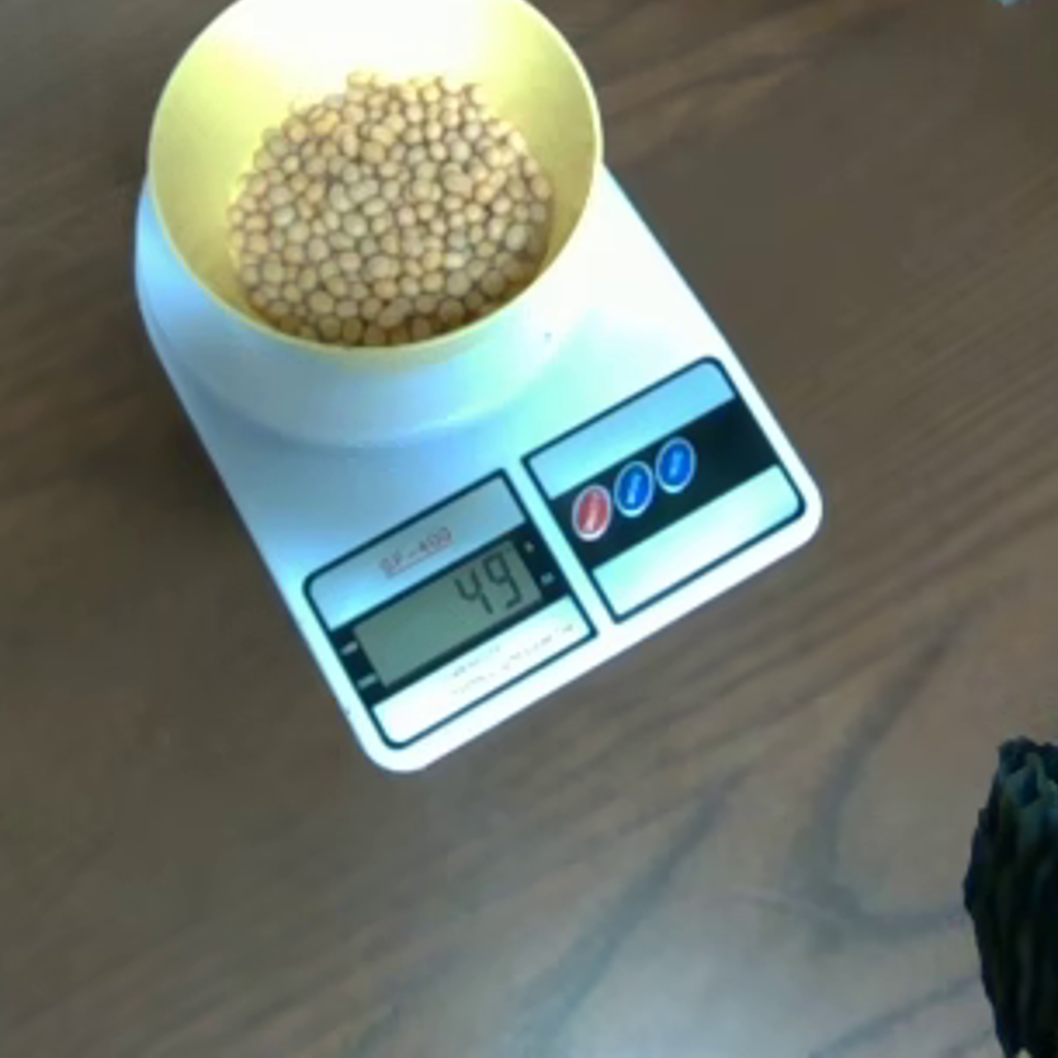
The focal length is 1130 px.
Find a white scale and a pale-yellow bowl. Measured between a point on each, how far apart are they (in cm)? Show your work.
White scale: pixel (490, 549), depth ~ 32.7 cm
Pale-yellow bowl: pixel (397, 15), depth ~ 32.7 cm
Gap in the image plane ~ 15.8 cm
Depth gap = 32.7 - 32.7 = 0.0 cm
Distance = sqrt(gap in the image plane**2 + depth gap**2) = sqrt(15.8**2 + 0.0**2) = 15.8 cm
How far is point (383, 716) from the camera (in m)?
0.315
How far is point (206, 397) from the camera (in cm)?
34.0
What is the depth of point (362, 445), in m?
0.320
